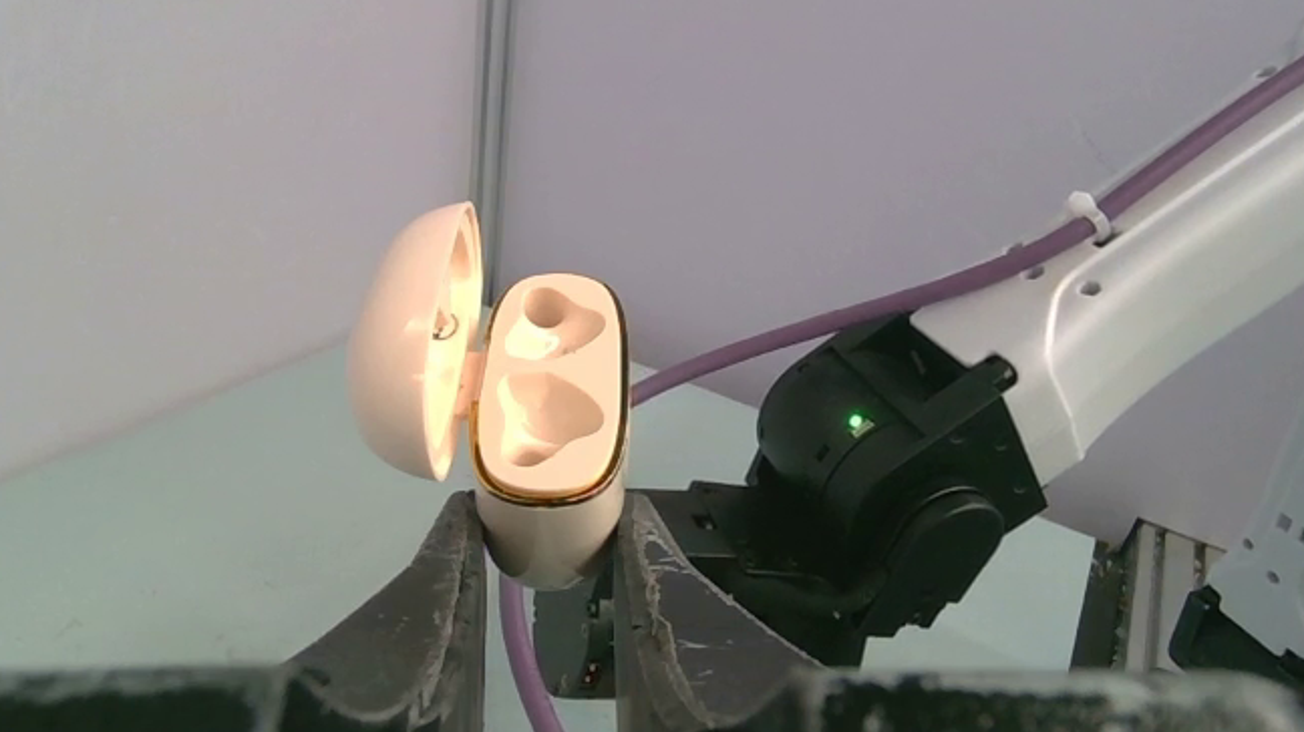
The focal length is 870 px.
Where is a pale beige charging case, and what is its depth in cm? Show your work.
Position in the image: (536, 387)
Opposite edges: (362, 312), (624, 470)
Apparent size = √((624 - 362)² + (470 - 312)²) = 306 px
Physical size ≈ 4.2 cm
Distance from the camera = focal length × physical size / apparent size = 870 × 4.2 / 306 = 11.9 cm
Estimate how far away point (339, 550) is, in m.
0.619
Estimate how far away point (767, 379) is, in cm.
89.6
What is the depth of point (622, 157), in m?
0.906
